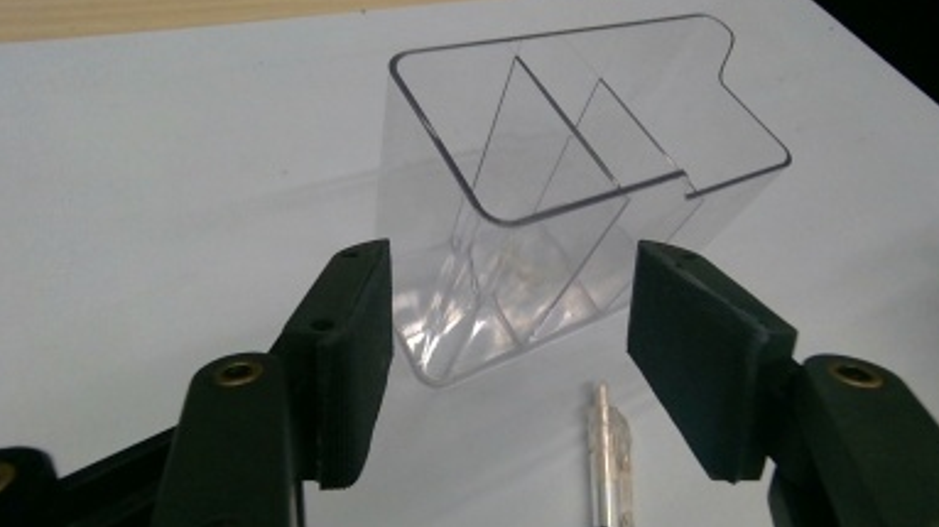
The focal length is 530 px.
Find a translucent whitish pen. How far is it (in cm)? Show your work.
Pixel: (606, 425)
Opposite edges: (593, 477), (632, 475)
Span in the image = sqrt((632 - 593)**2 + (477 - 475)**2) = 39 px
Physical span ~ 1.5 cm
Depth = focal length * physical span / span in the image = 530 * 1.5 / 39 = 20.4 cm
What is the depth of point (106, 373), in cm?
17.9
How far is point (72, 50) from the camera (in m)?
0.252
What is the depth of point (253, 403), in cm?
6.6
